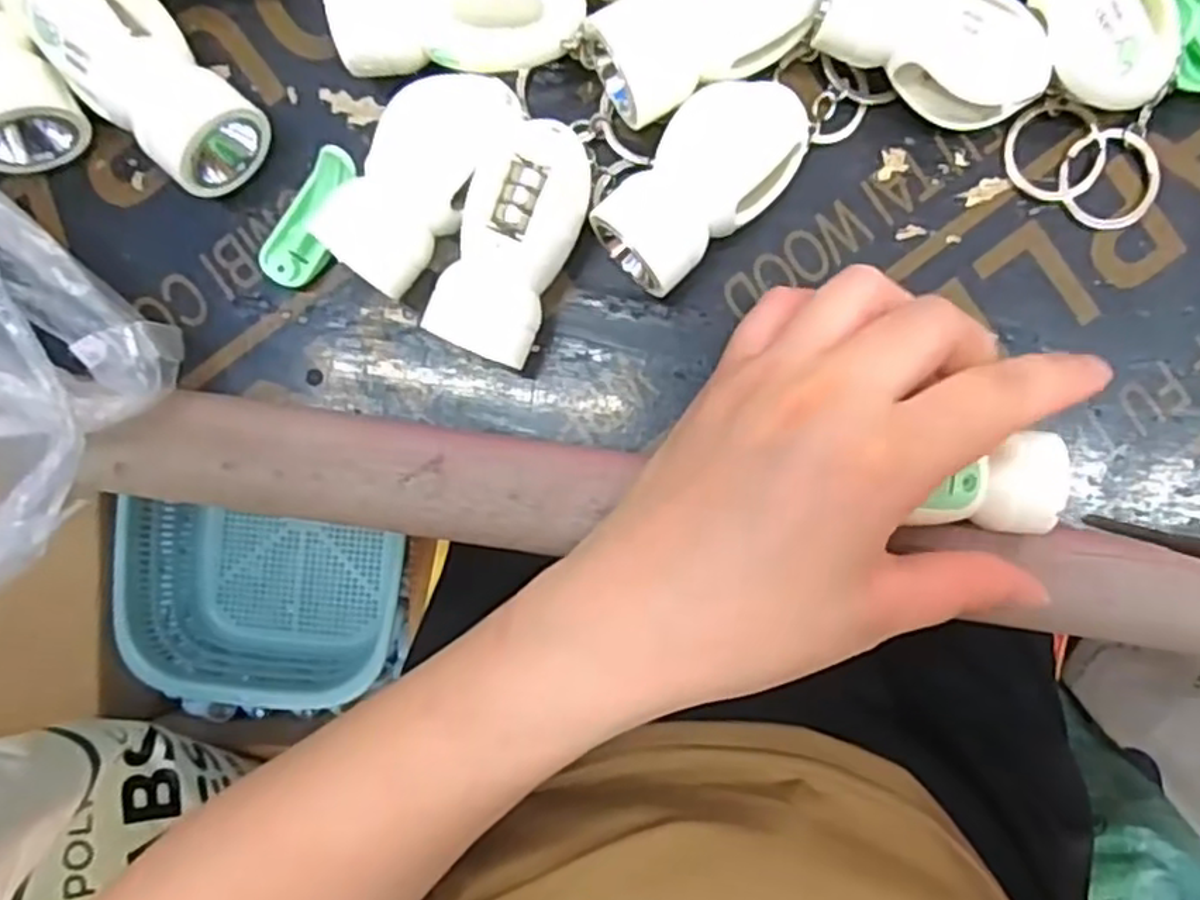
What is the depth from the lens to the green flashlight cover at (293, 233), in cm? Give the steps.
Opposite edges: (352, 158), (276, 285)
Real size across the line of sight ~ 4.3 cm
Apparent size = sqrt((352 - 276)**2 + (285 - 158)**2) = 148 px
Focal length ~ 840 px
Distance = focal length * real size / apparent size = 840 * 4.3 / 148 = 24.4 cm
